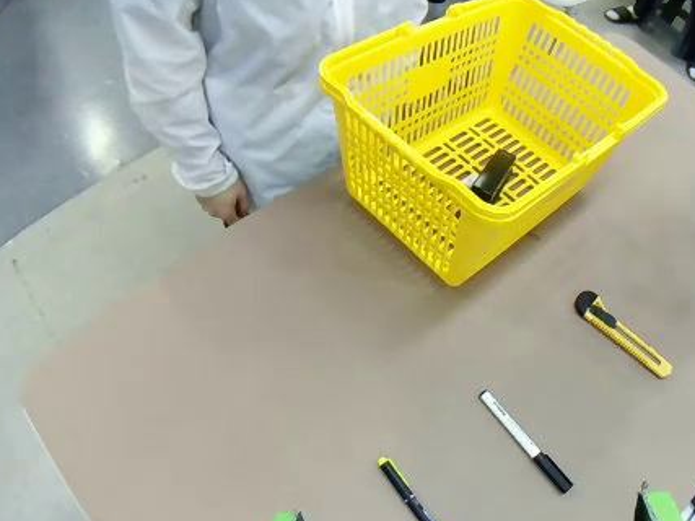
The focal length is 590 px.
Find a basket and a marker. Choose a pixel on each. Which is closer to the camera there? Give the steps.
Basket: pixel (503, 75), depth ~ 77.0 cm
Marker: pixel (539, 458), depth ~ 59.3 cm
Comparison: 59.3 < 77.0
Closer to the camera: marker
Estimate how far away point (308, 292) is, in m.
0.641
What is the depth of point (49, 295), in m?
1.510
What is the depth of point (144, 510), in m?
0.505
